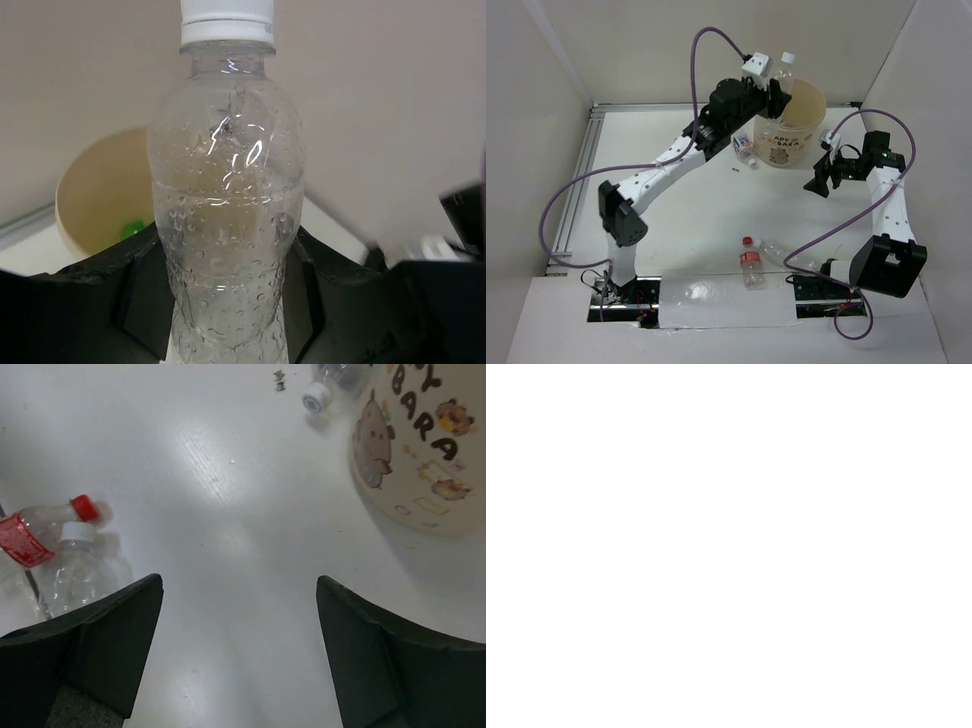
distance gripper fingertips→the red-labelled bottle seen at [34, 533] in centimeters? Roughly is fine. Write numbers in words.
twenty-eight centimetres
